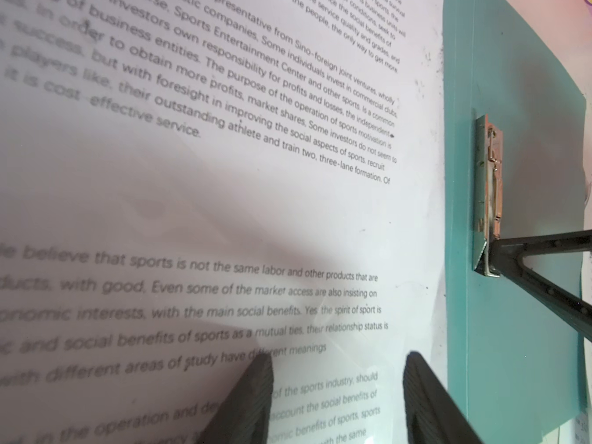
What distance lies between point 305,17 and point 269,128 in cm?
4.9

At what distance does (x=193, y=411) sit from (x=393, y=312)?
86mm

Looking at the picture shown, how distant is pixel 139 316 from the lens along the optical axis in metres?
0.09

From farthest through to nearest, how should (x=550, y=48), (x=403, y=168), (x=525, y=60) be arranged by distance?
(x=550, y=48)
(x=525, y=60)
(x=403, y=168)

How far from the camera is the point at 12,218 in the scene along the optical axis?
7.5 cm

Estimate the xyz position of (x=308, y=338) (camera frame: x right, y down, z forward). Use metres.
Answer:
(0.005, 0.040, 0.112)

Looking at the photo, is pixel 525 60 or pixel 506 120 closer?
pixel 506 120

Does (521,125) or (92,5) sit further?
(521,125)

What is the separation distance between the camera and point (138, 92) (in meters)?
0.09

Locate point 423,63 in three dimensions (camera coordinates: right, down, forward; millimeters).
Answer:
(72, -83, 154)

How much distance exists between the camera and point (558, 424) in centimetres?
22.4

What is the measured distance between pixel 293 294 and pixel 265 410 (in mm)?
33

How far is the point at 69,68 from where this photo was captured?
0.263ft

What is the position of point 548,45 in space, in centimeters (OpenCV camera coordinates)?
(26.9, -17.7, 27.4)

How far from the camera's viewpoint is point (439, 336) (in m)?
0.15

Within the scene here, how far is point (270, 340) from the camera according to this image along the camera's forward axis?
10.4cm

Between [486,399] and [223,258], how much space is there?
0.586 ft

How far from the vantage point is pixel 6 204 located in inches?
2.93

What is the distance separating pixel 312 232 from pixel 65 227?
7.1cm

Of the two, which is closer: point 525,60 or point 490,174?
point 490,174

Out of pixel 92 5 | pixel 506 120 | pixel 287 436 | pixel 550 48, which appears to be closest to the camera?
pixel 92 5

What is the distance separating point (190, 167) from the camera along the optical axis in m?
0.09

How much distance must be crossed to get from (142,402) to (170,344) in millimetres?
14
